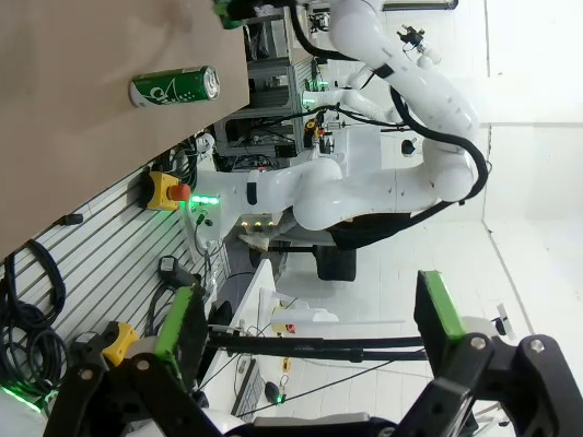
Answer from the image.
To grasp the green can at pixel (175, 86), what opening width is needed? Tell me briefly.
The green can at pixel (175, 86) measures 4.9 cm across.
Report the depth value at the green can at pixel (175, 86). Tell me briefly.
In this image, the depth of the green can at pixel (175, 86) is roughly 54.9 cm.
